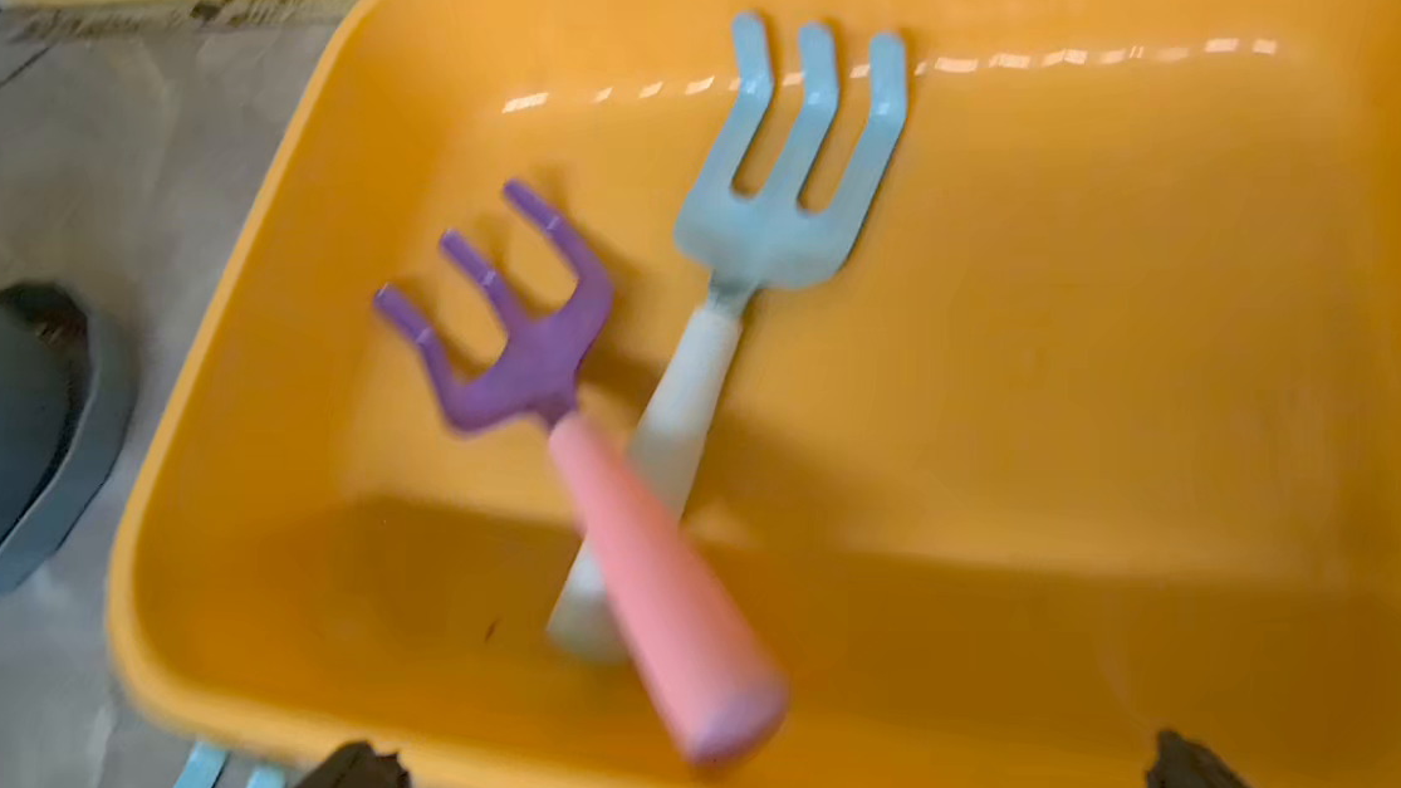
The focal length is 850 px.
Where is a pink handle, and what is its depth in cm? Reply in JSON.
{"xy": [715, 684], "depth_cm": 18.0}
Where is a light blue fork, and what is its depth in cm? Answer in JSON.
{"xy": [765, 244], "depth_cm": 28.6}
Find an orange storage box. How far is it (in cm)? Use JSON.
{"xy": [1209, 432], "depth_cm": 23.2}
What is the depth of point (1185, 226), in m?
0.26
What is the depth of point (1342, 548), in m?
0.21
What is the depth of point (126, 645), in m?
0.22
